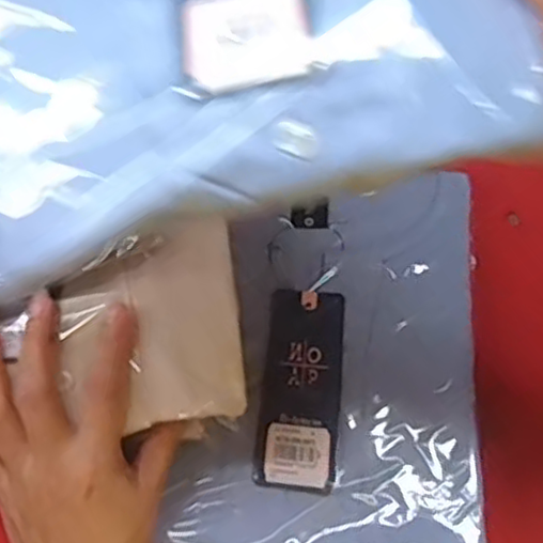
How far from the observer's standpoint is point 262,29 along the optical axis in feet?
0.73

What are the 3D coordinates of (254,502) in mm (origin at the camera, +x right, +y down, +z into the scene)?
(-10, 124, 415)

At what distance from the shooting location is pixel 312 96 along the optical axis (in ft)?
0.71

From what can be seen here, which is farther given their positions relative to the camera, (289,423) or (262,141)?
(289,423)

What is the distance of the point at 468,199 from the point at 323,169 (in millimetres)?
295

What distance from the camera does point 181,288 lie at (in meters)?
0.39

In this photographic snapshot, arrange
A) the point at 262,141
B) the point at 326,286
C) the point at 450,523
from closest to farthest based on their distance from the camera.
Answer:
the point at 262,141 → the point at 450,523 → the point at 326,286

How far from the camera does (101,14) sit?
0.24 metres

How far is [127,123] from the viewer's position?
9.10 inches

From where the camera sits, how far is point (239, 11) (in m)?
0.23

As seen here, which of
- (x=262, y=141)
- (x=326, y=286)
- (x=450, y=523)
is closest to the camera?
(x=262, y=141)

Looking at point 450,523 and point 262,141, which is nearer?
point 262,141

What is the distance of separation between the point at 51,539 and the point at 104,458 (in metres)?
0.05

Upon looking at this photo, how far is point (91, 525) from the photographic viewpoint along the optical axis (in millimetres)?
369

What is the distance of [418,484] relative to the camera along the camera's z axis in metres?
0.42

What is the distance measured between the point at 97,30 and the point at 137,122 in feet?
0.13

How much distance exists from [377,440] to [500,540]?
0.08 meters

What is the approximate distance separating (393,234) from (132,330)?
20.1 cm

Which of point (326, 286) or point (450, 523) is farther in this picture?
point (326, 286)

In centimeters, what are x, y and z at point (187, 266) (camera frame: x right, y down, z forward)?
(-4.6, -0.4, 39.5)

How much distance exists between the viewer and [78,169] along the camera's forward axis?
0.23m

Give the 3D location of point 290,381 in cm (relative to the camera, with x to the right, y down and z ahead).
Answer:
(1.0, 6.3, 44.6)

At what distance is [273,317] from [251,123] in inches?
10.19
